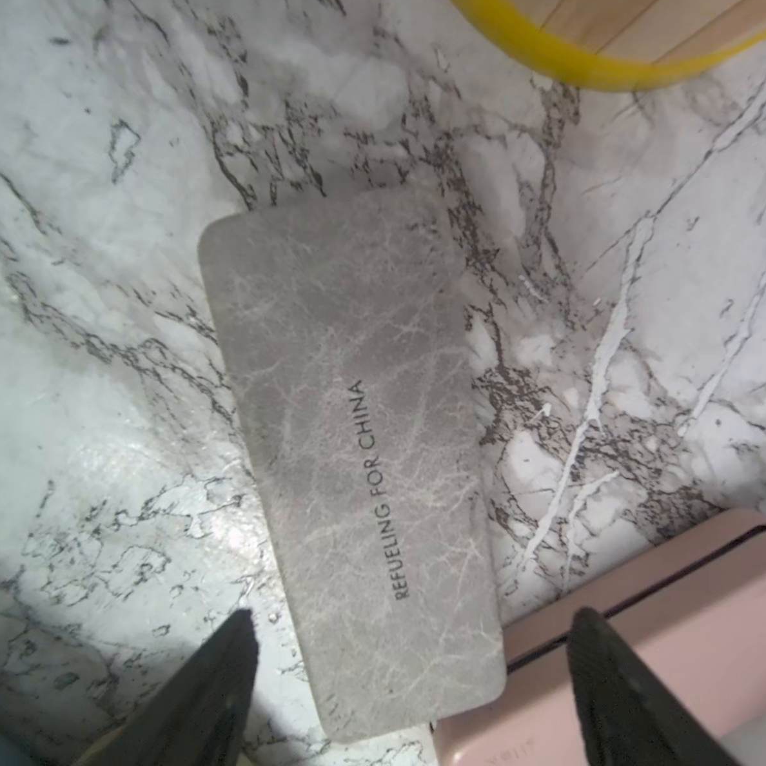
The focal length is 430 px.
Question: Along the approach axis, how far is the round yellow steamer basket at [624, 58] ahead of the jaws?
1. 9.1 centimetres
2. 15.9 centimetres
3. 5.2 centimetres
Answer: 1.

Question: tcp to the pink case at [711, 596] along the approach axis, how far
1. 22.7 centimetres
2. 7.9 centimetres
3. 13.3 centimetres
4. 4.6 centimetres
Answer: 4.

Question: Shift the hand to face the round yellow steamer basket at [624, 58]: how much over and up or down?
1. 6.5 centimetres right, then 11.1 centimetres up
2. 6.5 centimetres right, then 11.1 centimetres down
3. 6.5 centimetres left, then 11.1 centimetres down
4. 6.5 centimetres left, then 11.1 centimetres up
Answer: 1.

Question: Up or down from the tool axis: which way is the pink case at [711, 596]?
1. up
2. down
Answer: 2.

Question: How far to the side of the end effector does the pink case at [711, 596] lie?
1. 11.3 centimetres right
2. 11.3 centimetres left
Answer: 1.

